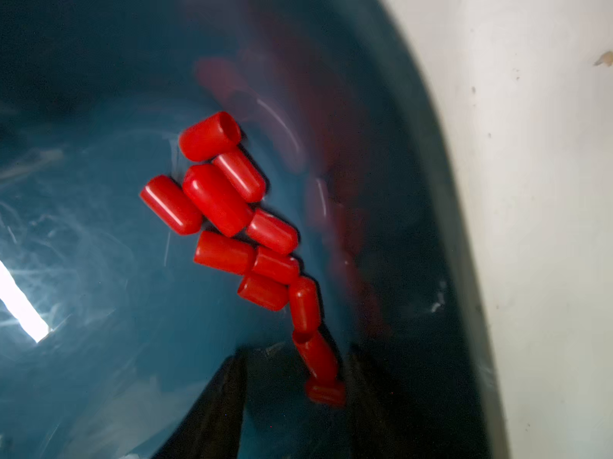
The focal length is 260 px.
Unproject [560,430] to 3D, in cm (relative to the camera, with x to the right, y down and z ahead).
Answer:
(21.2, 15.8, 23.6)

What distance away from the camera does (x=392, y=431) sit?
0.213 ft

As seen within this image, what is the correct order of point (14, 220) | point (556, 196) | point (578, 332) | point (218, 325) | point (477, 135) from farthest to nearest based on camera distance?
1. point (578, 332)
2. point (556, 196)
3. point (477, 135)
4. point (218, 325)
5. point (14, 220)

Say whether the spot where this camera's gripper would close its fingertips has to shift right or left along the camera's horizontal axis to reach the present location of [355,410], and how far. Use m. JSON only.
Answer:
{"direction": "right", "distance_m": 0.022}

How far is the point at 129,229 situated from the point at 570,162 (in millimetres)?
238

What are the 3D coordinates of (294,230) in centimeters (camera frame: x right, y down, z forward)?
(-0.5, 0.0, 9.8)

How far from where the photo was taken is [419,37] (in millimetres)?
110

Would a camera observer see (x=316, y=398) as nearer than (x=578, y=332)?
Yes

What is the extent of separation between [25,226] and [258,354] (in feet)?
0.282

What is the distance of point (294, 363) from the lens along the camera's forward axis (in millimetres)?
111

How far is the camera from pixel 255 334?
0.102m

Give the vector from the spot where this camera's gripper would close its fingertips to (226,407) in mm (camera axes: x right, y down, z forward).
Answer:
(-16, -3, -25)

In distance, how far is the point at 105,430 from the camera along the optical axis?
0.281 ft

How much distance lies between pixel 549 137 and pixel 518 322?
0.353 feet

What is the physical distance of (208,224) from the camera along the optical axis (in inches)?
3.45

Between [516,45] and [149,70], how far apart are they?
0.543 feet

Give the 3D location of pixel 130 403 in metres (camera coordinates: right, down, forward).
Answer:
(-0.063, 0.058, 0.087)

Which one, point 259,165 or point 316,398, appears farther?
point 316,398

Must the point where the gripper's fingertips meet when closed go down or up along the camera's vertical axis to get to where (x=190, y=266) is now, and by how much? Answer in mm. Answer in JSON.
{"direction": "up", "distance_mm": 38}

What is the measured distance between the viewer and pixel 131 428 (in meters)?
0.089

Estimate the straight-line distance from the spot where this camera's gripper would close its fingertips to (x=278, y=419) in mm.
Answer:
34

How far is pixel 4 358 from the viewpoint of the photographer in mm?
71

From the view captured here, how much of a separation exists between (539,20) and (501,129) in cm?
5.2

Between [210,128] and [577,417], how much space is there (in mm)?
361

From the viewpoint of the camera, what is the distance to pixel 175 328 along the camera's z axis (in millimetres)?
89

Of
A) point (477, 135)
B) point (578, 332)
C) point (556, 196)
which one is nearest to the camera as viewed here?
point (477, 135)

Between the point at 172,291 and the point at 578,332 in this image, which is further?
the point at 578,332
